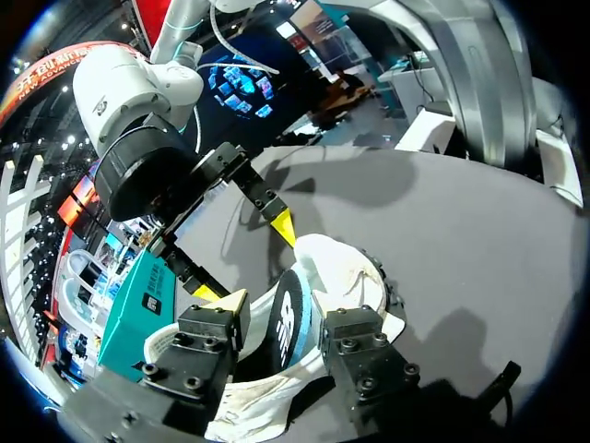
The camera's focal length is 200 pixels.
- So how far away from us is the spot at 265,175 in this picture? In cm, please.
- about 63.0 centimetres
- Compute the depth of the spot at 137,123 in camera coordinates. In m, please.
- about 0.123 metres
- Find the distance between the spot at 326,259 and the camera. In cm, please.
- about 11.5 centimetres
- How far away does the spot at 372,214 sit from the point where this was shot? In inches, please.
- about 9.9 inches
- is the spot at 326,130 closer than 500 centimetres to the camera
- yes
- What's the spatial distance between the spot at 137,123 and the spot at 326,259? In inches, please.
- about 7.8 inches
